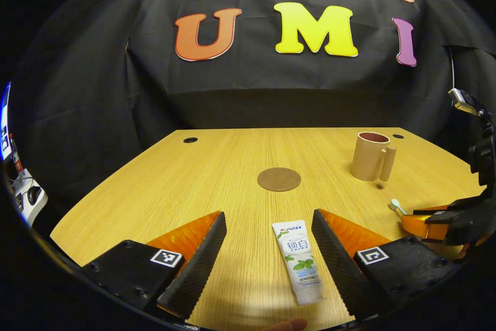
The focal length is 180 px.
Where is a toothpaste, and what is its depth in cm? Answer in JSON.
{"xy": [298, 262], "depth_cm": 15.5}
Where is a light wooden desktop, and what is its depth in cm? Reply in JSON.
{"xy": [183, 182], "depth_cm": 32.3}
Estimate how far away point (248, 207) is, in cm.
26.7
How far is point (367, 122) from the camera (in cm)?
67.4
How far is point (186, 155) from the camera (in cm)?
44.6
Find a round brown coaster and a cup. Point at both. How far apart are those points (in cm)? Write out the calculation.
Round brown coaster: at (278, 179), depth ≈ 34.5 cm
Cup: at (371, 156), depth ≈ 29.7 cm
Gap in the image plane ≈ 18.5 cm
Depth gap = 34.5 - 29.7 = 4.8 cm
Straight-line distance = √(gap in the image plane² + depth gap²) = √(18.5² + 4.8²) = 19.1 cm
